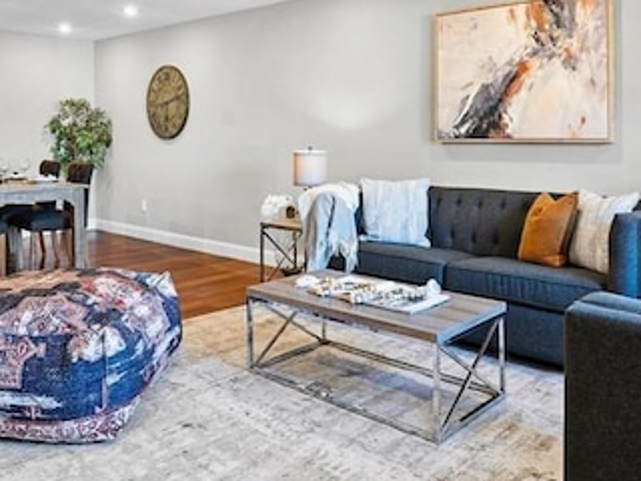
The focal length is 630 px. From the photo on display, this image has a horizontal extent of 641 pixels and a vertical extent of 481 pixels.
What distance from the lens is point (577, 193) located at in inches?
143

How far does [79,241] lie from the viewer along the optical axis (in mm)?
5617

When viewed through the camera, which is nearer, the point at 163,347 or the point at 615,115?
the point at 163,347

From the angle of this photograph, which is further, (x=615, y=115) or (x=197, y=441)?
(x=615, y=115)

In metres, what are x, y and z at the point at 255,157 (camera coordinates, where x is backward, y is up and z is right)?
(-6.11, 0.82, -0.62)

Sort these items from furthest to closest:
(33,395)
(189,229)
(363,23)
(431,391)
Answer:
1. (189,229)
2. (363,23)
3. (431,391)
4. (33,395)

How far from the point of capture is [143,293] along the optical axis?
3089mm

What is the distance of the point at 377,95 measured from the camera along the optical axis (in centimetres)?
497

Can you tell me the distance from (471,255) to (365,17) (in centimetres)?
224

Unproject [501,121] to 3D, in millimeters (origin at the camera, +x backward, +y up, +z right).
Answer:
(-4165, 817, 1243)

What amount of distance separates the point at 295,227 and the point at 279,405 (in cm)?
195

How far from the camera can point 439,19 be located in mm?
4410

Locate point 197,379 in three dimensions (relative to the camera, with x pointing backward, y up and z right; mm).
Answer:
(-3221, -659, -587)

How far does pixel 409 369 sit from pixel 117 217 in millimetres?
5742

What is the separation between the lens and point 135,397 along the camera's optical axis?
2.79m

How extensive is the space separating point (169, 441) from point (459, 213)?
2389 mm

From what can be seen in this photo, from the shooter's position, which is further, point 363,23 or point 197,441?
point 363,23

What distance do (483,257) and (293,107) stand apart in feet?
8.40

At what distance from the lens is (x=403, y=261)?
387cm

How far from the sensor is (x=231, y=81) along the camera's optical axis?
6241 mm

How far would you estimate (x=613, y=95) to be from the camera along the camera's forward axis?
144 inches

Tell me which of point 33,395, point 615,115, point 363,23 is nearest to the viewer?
point 33,395

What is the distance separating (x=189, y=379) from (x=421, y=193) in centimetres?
202
